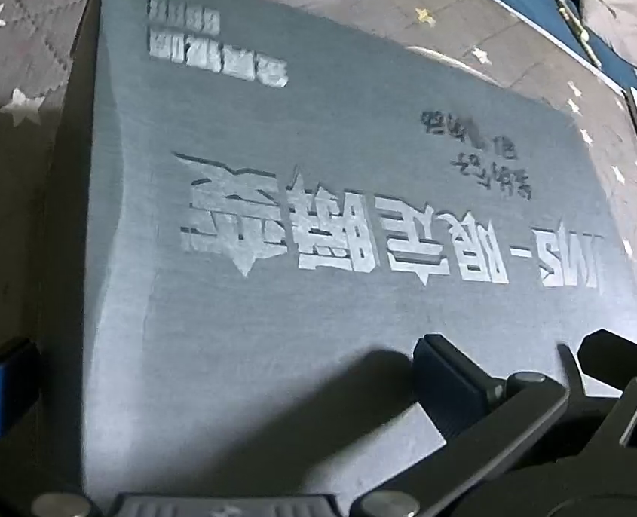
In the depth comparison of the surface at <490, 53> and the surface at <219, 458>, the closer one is the surface at <219, 458>.
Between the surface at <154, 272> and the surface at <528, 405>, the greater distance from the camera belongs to the surface at <154, 272>.
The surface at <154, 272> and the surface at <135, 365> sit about 21 mm from each other.
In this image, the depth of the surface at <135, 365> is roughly 107 mm.
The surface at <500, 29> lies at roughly 517 mm from the camera.
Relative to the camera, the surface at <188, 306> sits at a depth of 118 mm.
